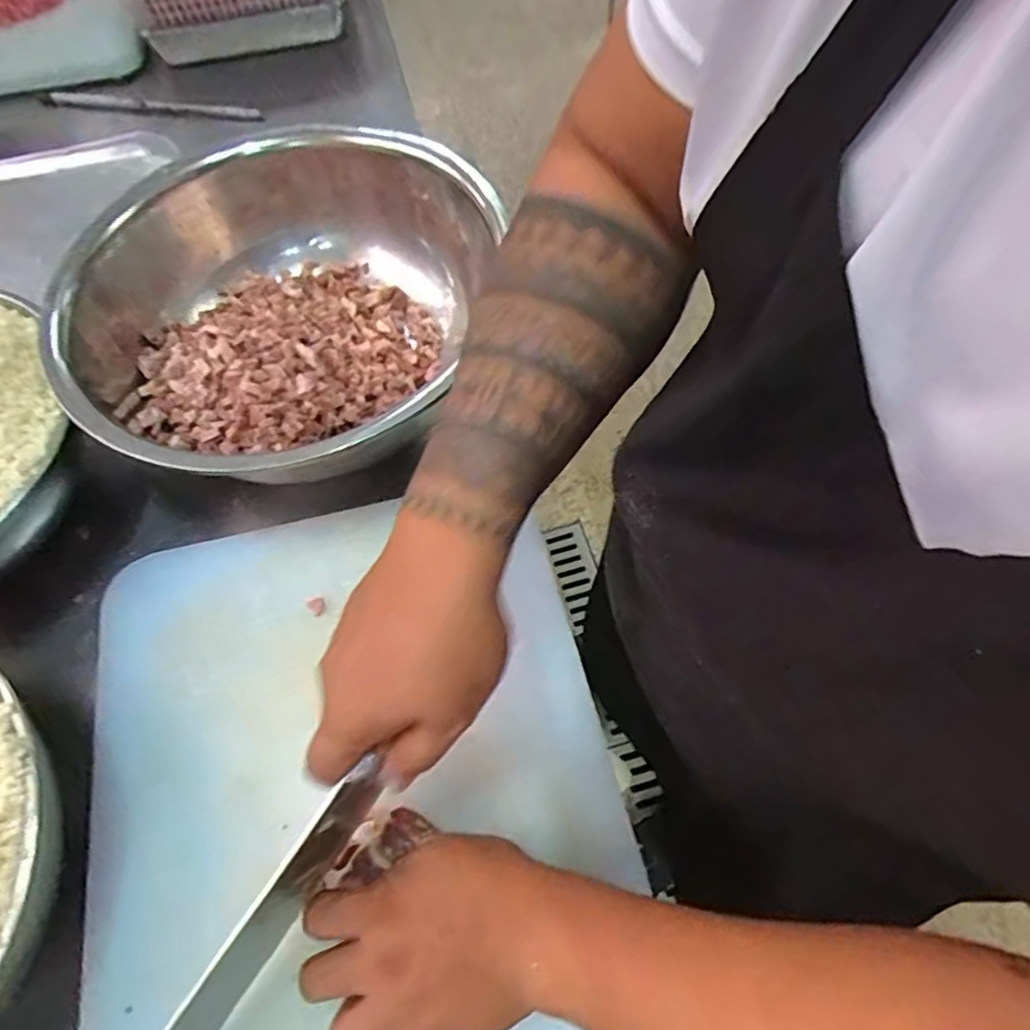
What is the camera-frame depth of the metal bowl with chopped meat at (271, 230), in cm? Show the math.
Edge pixels: (42, 310), (466, 310)
Physical span across the line of sight: about 37.5 cm
Span in the image = 466 - 42 = 424 px
Focal length: about 640 px
Distance from the camera = focal length * physical span / span in the image = 640 * 37.5 / 424 = 56.6 cm
